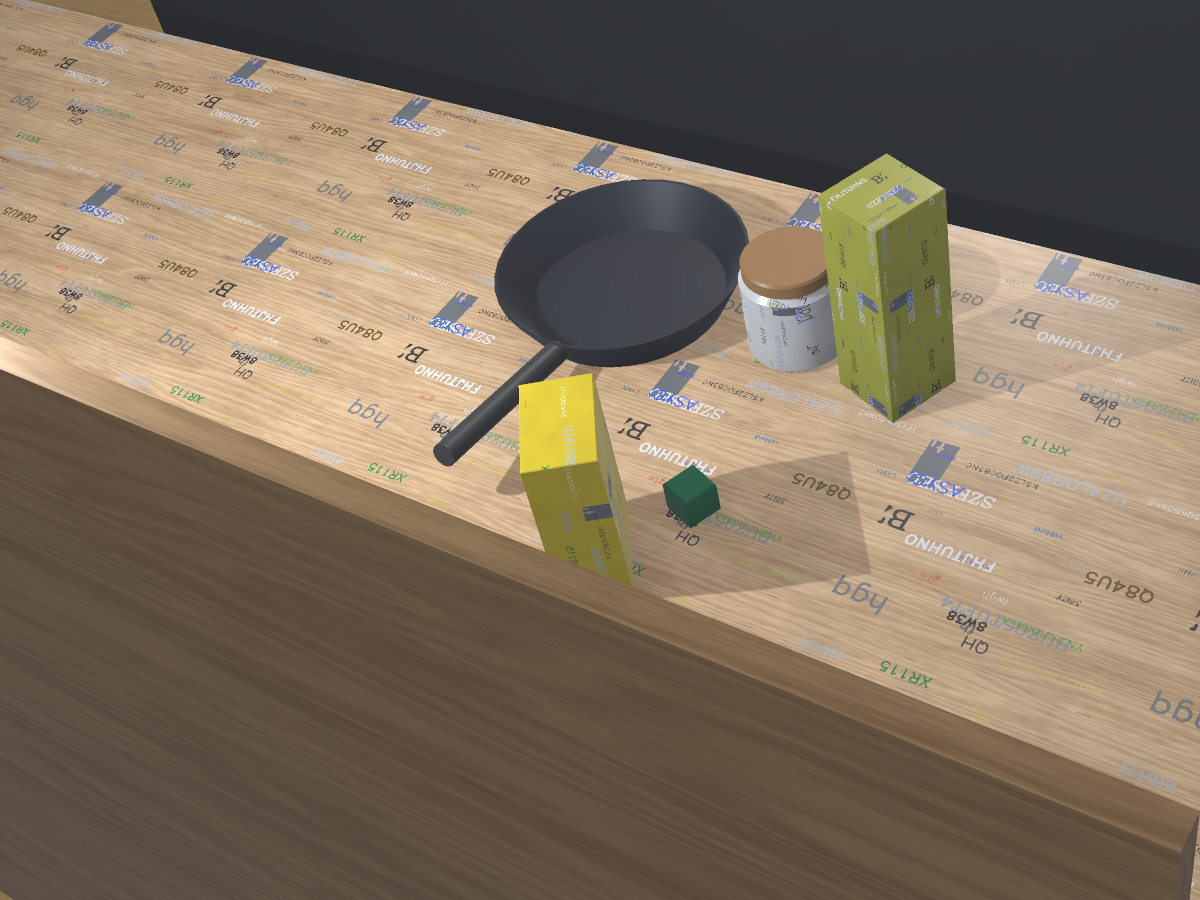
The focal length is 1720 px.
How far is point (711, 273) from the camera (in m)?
1.614
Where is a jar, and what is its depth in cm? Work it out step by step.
Position in the image: (787, 299)
Edge pixels: (776, 228), (793, 371)
Span in the image = √((793 - 776)² + (371 - 228)²) = 144 px
True span ≈ 12.5 cm
Depth = focal length · true span / span in the image = 1720 · 12.5 / 144 = 149.3 cm
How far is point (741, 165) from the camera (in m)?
2.079
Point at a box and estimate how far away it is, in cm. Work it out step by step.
Position in the image: (889, 285)
Edge pixels: (830, 295), (949, 280)
Span in the image = √((949 - 830)² + (295 - 280)²) = 120 px
True span ≈ 9.6 cm
Depth = focal length · true span / span in the image = 1720 · 9.6 / 120 = 137.6 cm
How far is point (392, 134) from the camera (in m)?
1.882
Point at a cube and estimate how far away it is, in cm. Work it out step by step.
Position in the image: (691, 496)
Edge pixels: (678, 475), (706, 517)
Span in the image = √((706 - 678)² + (517 - 475)²) = 50 px
True span ≈ 4.2 cm
Depth = focal length · true span / span in the image = 1720 · 4.2 / 50 = 144.5 cm
